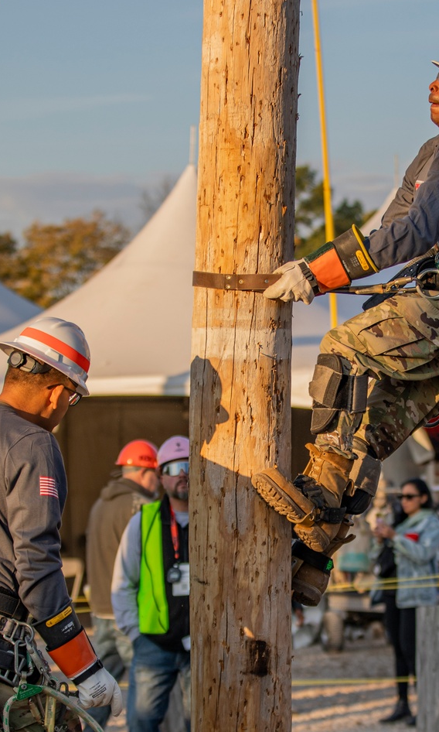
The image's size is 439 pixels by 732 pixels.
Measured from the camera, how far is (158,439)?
35.7m

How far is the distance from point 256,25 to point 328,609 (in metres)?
20.5

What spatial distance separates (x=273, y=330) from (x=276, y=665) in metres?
1.19

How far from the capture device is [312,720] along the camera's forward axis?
2123cm

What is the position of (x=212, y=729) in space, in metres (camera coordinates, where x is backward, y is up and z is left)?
(-8.80, -1.28, 0.03)

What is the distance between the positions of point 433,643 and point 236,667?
888 centimetres

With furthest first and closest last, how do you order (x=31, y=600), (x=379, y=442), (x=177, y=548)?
(x=177, y=548)
(x=379, y=442)
(x=31, y=600)

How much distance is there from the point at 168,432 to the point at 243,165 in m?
27.0

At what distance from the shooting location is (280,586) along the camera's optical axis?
350 inches

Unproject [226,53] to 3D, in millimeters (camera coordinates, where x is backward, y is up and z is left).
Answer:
(-8903, 1115, -24)

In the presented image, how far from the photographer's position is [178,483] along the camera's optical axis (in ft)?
50.3

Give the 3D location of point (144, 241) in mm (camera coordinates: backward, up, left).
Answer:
(-32411, 1621, 968)

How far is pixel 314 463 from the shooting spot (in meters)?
9.13

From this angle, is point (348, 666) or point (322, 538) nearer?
point (322, 538)

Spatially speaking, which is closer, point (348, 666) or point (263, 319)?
point (263, 319)

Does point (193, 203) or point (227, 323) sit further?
point (193, 203)

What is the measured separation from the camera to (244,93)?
8.87 metres

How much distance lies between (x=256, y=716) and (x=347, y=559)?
66.5 feet

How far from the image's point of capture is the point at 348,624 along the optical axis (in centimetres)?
2951

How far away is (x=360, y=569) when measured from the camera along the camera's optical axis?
28723 millimetres

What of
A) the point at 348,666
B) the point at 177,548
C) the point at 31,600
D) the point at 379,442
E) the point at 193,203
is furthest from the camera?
the point at 193,203

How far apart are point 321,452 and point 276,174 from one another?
1.03m

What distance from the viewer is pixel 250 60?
8.85m
